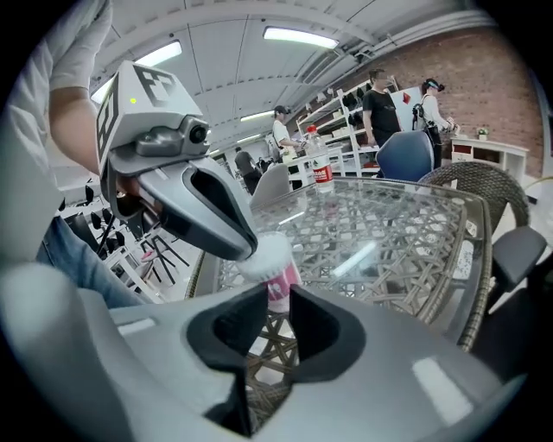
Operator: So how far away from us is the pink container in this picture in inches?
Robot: 4.4in or so.
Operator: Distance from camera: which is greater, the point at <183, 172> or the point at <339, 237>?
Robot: The point at <339, 237> is the farther one.
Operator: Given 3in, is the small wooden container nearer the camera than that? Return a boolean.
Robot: This image doesn't seem to have a small wooden container in it.
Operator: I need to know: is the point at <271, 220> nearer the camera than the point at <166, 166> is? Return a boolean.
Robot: false
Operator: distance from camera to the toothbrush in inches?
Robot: I can't spot any toothbrush.
